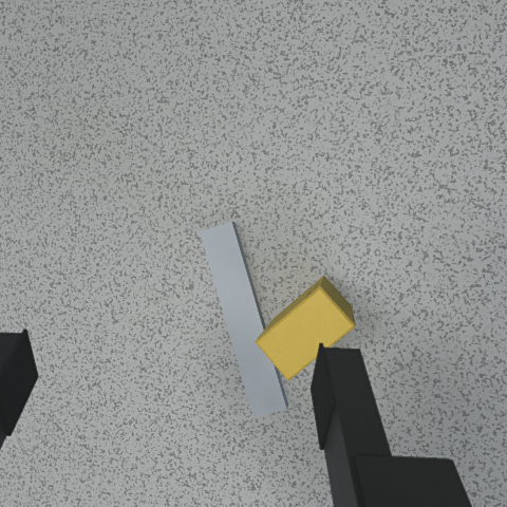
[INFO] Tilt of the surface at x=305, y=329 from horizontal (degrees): 0
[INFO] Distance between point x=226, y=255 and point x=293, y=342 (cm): 6.2
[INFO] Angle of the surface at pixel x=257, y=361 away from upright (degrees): 90
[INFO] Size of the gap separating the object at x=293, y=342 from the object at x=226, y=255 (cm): 0.4
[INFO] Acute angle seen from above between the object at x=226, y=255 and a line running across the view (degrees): 73
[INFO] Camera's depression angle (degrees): 80
